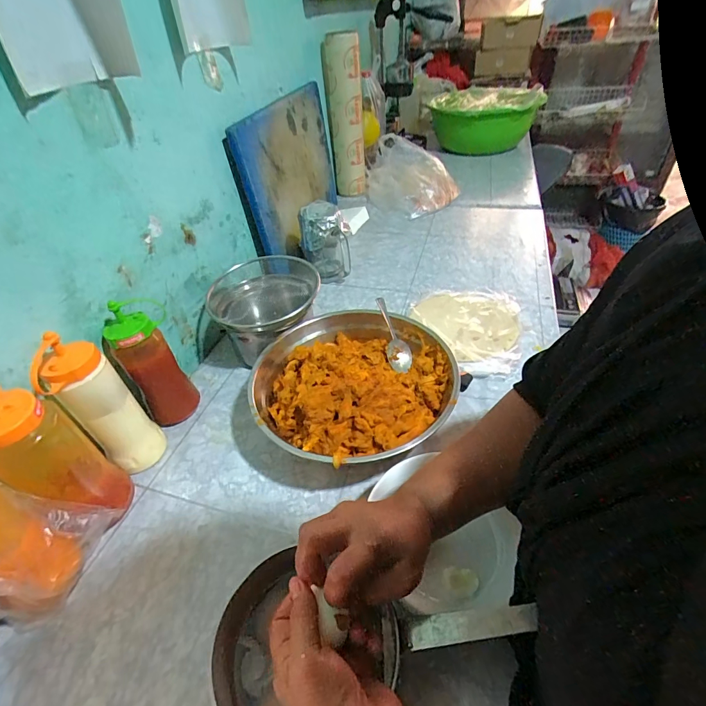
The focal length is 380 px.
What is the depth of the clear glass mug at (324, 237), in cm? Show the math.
Edge pixels: (321, 200), (329, 282)
True span parallel to the image plane ≈ 18.6 cm
Span in pixels = √((329 - 321)² + (282 - 200)²) = 82 px
Distance from the camera = focal length · true span / span in pixels = 380 · 18.6 / 82 = 86.2 cm
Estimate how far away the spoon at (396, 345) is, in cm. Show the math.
Edge pixels: (383, 298), (398, 373)
True span parallel to the image plane ≈ 12.3 cm
Span in pixels = √((398 - 383)² + (373 - 298)²) = 76 px
Distance from the camera = focal length · true span / span in pixels = 380 · 12.3 / 76 = 61.5 cm
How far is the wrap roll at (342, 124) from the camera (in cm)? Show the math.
Edge pixels: (339, 31), (349, 197)
True span parallel to the image plane ≈ 48.2 cm
Span in pixels = √((349 - 339)² + (197 - 31)²) = 166 px
Distance from the camera = focal length · true span / span in pixels = 380 · 48.2 / 166 = 110.3 cm
